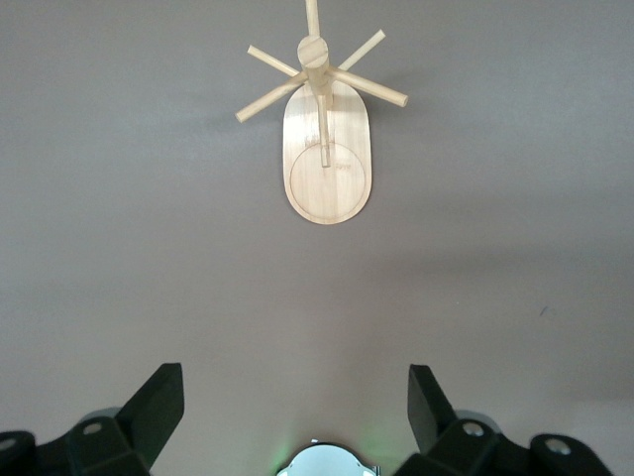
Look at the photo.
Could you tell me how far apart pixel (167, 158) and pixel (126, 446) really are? Looks like 0.586 meters.
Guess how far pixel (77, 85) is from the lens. Depth: 0.595 meters.
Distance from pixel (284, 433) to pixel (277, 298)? About 0.268 meters apart.
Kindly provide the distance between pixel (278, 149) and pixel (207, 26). The distance is about 0.208 meters.
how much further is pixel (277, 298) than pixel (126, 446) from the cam Pixel (277, 298) sits 0.565 meters further back.
